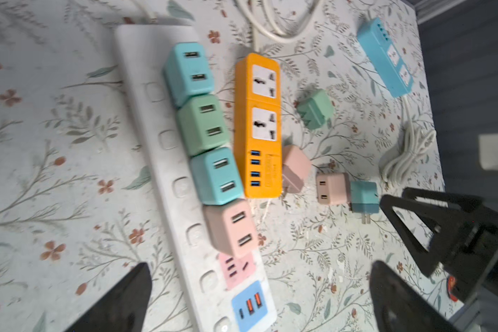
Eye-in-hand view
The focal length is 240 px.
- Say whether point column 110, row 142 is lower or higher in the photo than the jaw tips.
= Higher
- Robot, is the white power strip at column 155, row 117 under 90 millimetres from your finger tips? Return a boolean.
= False
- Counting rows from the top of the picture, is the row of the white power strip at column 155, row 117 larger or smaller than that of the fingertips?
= Smaller
